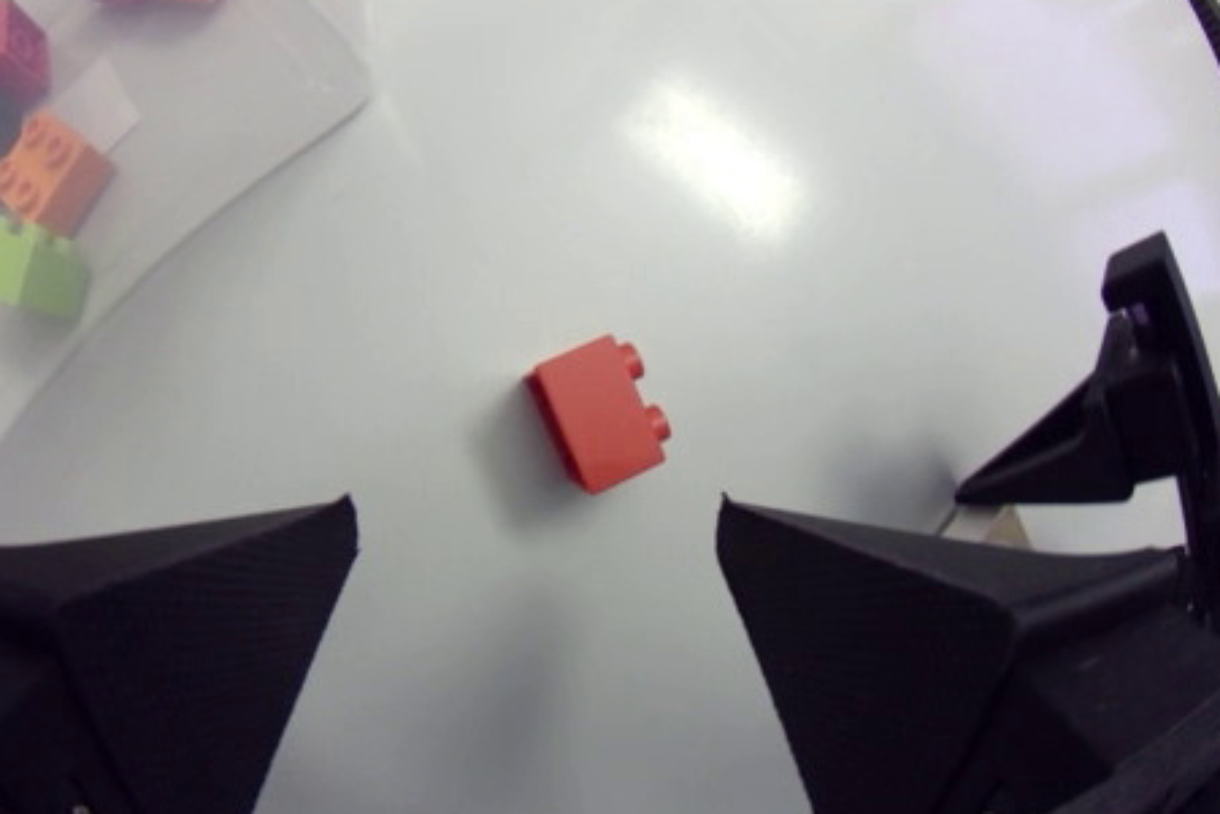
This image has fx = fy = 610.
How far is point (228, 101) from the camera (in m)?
0.12
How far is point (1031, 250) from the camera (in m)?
0.19
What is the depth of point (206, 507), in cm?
15.3
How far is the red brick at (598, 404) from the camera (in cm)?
13.4
